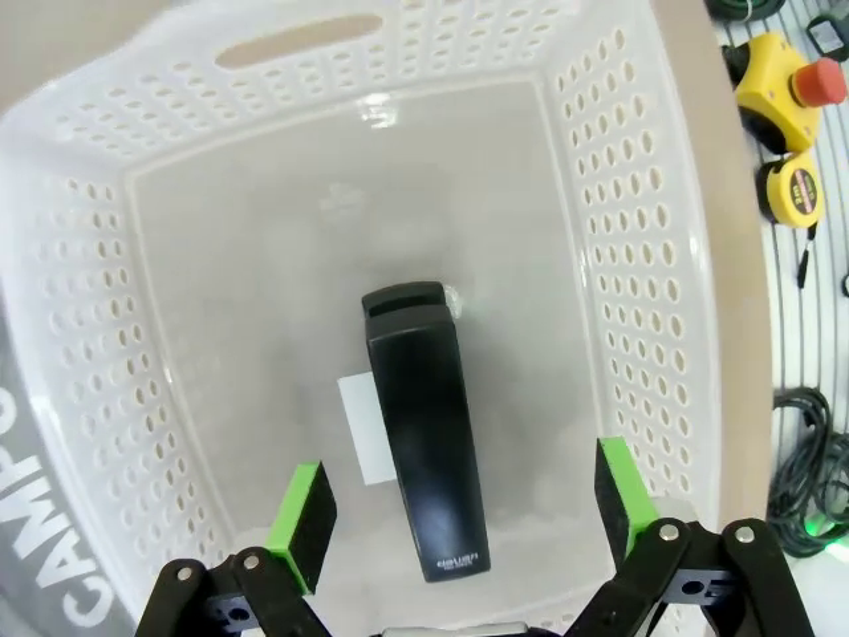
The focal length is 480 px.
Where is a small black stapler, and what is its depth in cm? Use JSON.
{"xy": [425, 439], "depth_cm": 15.9}
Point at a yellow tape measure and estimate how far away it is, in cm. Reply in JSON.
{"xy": [796, 190], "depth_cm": 30.3}
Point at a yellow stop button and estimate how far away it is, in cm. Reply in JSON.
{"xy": [783, 73], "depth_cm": 26.9}
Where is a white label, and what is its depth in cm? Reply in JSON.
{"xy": [360, 430], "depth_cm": 20.1}
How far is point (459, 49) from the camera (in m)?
0.154
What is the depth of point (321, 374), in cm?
19.6
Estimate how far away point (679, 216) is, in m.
0.131
